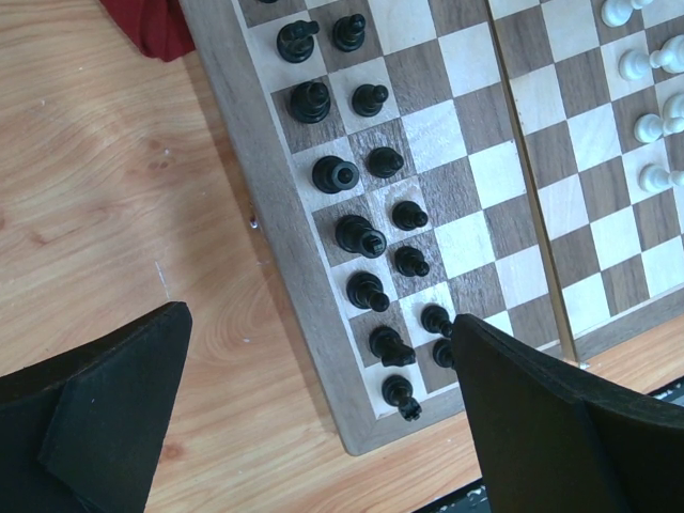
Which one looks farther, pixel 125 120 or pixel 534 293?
pixel 534 293

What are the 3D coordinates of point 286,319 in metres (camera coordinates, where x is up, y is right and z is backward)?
(-0.037, -0.033, -0.270)

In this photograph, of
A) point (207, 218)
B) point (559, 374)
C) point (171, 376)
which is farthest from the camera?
point (207, 218)

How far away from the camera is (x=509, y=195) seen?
25.8 centimetres

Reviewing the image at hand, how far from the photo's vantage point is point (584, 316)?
0.28 m

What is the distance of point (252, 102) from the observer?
221mm

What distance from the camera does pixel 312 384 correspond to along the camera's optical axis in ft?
0.92

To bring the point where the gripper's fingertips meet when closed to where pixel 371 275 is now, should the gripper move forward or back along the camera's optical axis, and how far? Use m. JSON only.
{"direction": "forward", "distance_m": 0.093}

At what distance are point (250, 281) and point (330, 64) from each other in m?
0.12

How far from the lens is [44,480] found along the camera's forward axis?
0.07m

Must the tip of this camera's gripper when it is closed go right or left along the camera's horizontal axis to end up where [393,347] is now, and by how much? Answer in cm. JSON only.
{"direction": "right", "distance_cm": 3.4}

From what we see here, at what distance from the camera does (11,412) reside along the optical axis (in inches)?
2.48

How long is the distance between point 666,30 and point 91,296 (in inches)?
13.79

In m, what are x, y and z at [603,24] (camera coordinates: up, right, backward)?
(0.125, 0.141, -0.254)

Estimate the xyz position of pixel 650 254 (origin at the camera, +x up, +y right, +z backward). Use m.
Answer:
(0.001, 0.187, -0.286)

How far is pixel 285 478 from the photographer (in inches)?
11.27

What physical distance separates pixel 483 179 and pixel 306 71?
0.359ft

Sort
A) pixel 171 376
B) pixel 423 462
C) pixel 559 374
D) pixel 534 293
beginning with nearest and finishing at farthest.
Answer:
pixel 559 374 → pixel 171 376 → pixel 534 293 → pixel 423 462

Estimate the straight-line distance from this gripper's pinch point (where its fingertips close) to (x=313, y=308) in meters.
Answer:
0.10

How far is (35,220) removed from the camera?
9.08 inches

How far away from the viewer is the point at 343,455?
0.29 meters

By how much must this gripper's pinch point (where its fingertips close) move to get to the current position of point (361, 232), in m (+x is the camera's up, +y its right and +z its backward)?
(0.032, 0.017, -0.076)

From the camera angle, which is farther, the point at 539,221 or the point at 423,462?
the point at 423,462

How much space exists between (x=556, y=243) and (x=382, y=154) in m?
0.12

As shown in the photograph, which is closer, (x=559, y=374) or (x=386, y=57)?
(x=559, y=374)

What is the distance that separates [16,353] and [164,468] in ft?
0.35

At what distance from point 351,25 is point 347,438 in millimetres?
217
